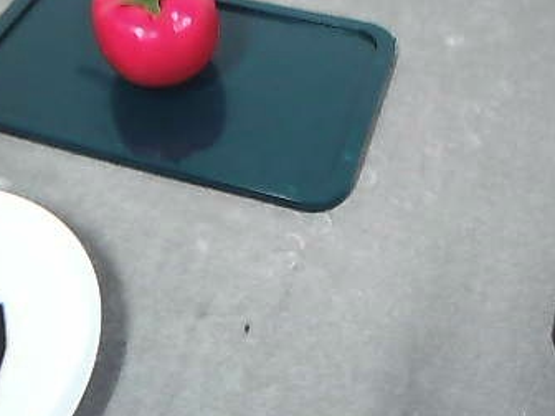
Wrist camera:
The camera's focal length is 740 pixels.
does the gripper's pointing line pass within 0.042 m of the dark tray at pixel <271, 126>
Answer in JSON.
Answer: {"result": false}
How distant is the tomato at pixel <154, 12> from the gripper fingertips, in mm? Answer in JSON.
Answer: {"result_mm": 335}
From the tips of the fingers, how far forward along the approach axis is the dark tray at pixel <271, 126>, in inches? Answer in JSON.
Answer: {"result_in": 12.6}
